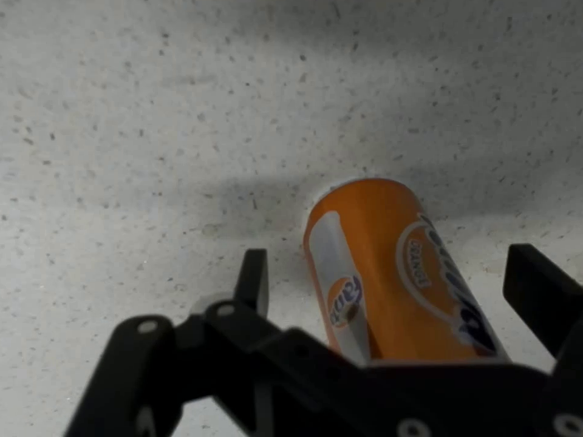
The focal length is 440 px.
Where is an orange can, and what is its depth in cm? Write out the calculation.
Position in the image: (378, 273)
Edges: (325, 328), (451, 256)
Apparent size = √((451 - 325)² + (328 - 256)²) = 145 px
Actual size ≈ 5.4 cm
Depth = focal length · actual size / apparent size = 440 · 5.4 / 145 = 16.4 cm
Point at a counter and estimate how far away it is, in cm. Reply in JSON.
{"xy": [62, 152], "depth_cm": 16.2}
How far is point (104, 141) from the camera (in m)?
0.16
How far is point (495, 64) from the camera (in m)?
0.17
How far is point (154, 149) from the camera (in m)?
0.17
